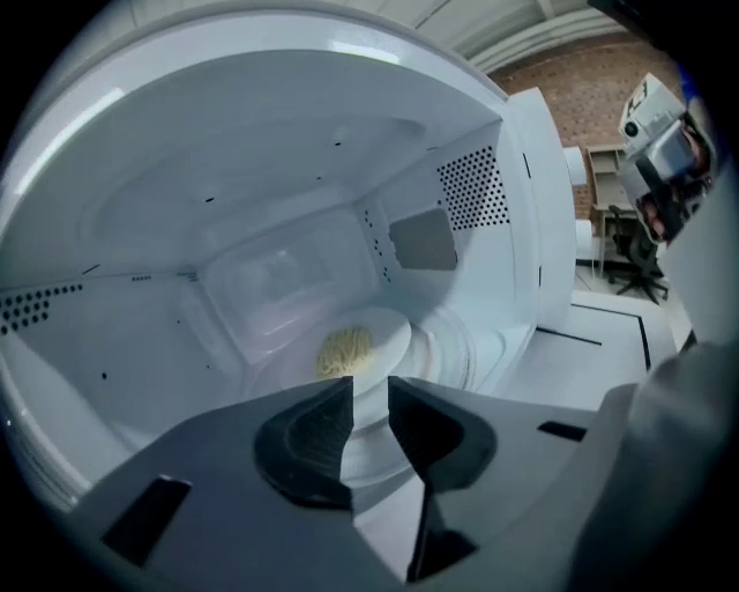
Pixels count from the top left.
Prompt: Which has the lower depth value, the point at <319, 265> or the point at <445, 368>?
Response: the point at <445, 368>

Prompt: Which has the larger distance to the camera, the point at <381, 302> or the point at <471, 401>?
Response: the point at <381, 302>

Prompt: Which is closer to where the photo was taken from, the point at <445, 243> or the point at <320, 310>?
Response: the point at <445, 243>

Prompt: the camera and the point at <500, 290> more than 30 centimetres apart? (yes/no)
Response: no

